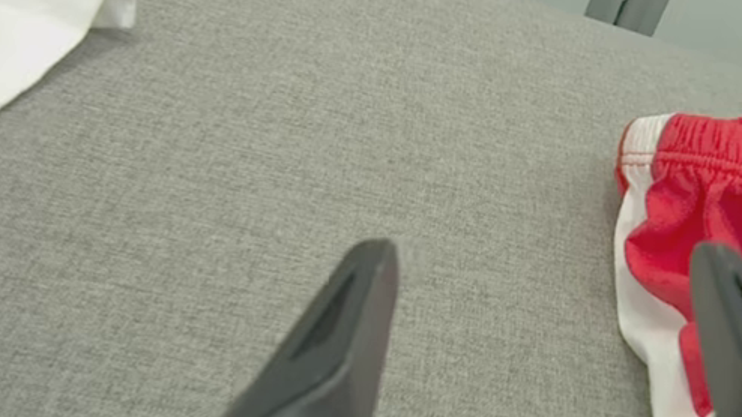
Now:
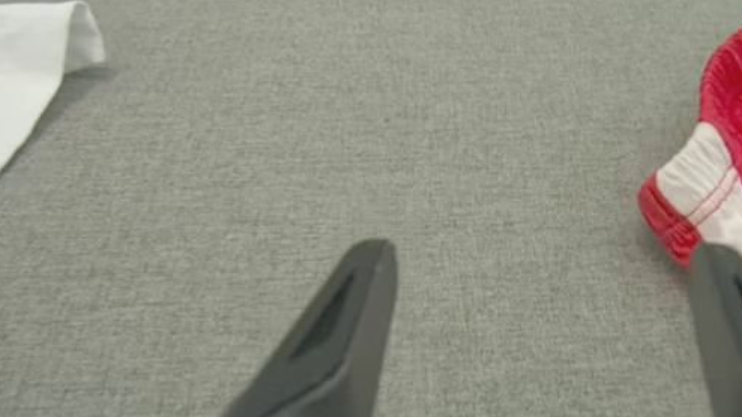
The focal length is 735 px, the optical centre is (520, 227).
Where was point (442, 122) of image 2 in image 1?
[442, 178]
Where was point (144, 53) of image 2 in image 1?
[170, 29]
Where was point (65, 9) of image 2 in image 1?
out of view
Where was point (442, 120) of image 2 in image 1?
[442, 176]
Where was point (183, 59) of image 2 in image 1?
[207, 46]
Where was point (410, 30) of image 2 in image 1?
[431, 79]
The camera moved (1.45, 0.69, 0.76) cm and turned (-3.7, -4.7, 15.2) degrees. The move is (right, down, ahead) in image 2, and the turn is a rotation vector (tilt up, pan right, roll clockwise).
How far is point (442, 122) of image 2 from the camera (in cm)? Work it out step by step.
Match in image 1: (442, 178)
Lens distortion: small
With the camera's turn undone = (442, 178) rotated by (3.7, 4.7, -15.2) degrees = (485, 145)
Shift in x = 485 − 442 = 43 px
Pixels from centre = 485 − 520 = -35 px
Depth = (focal length × move right − pixels from centre × move ahead) / shift = (735 × 1.45 − (-35) × 0.76) / 43 = (1065.75 − (-26.6)) / 43 = 1092.35 / 43 = 25.4 cm
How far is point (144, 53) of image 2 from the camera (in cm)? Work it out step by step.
Match in image 1: (170, 29)
Lens distortion: small
With the camera's turn undone = (170, 29) rotated by (3.7, 4.7, -15.2) degrees = (192, 76)
Shift in x = 192 − 144 = 48 px
Pixels from centre = 192 − 520 = -328 px
Depth = (focal length × move right − pixels from centre × move ahead) / shift = (735 × 1.45 − (-328) × 0.76) / 48 = (1065.75 − (-249.28)) / 48 = 1315.03 / 48 = 27.4 cm
